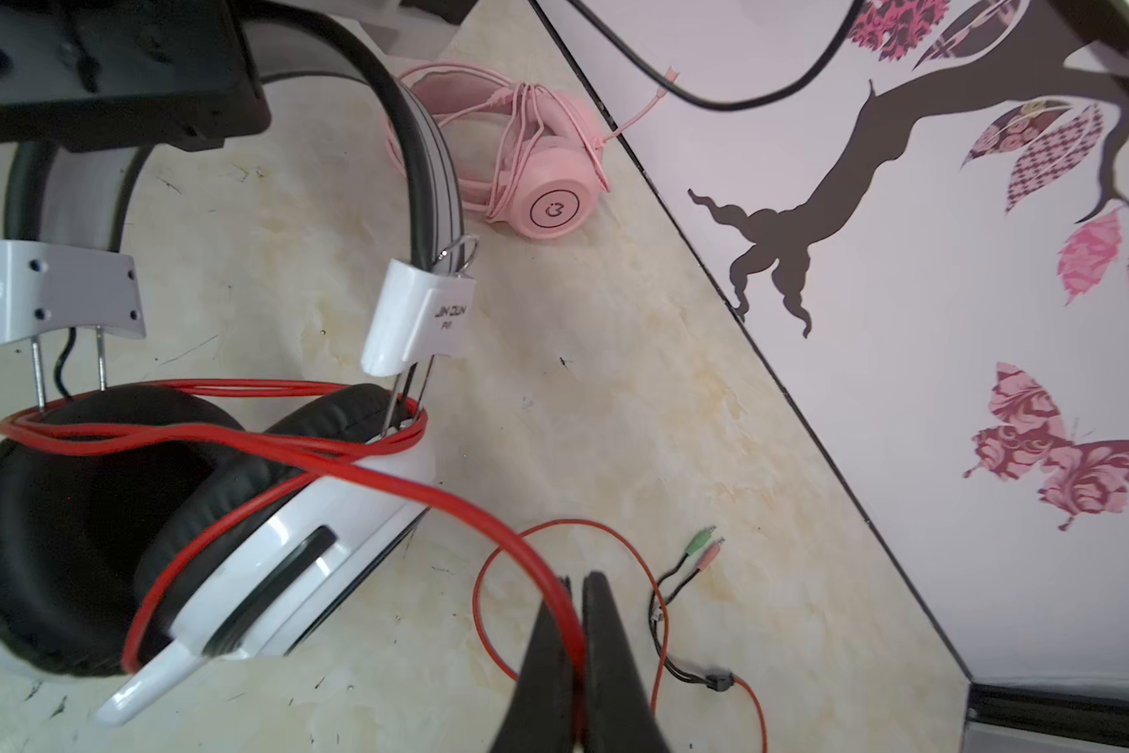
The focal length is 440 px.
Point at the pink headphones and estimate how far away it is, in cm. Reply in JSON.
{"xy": [540, 193], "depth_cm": 41.5}
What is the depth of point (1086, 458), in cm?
45.9
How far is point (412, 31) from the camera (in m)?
0.16
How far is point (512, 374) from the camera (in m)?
0.40
